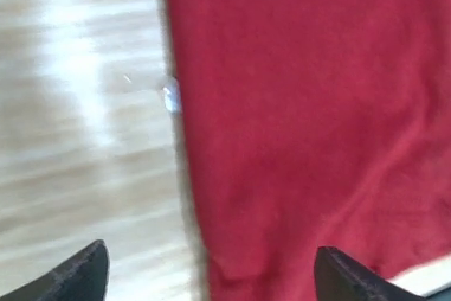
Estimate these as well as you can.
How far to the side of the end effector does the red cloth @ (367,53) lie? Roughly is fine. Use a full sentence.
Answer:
Laterally, the red cloth lies away from the gripper tips by 7 cm to the right.
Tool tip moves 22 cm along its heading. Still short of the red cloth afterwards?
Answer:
No.
